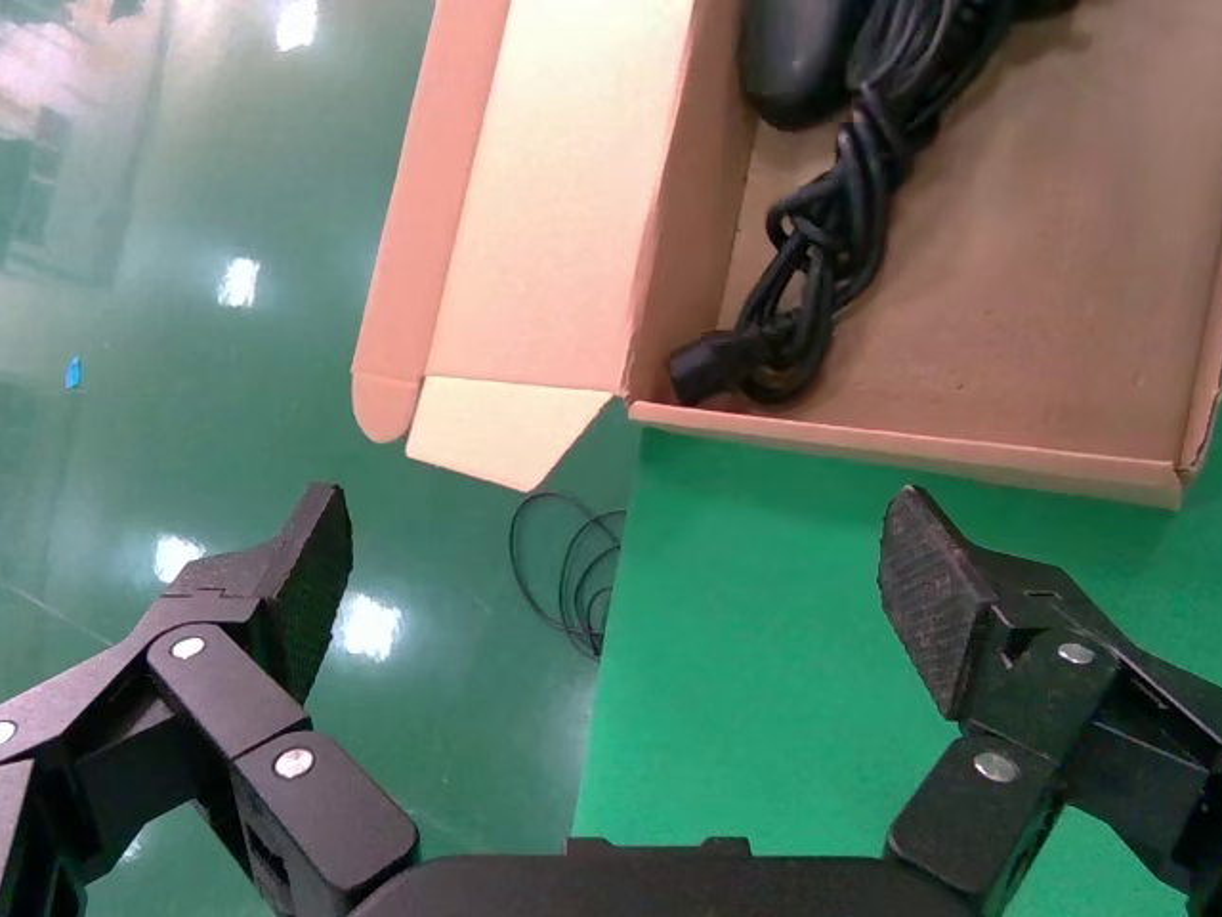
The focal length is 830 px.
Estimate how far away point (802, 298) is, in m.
0.311
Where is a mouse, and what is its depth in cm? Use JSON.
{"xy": [795, 58], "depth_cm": 31.5}
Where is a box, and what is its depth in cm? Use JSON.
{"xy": [1091, 249], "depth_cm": 26.9}
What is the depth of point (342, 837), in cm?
7.7
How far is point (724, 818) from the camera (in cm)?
32.1
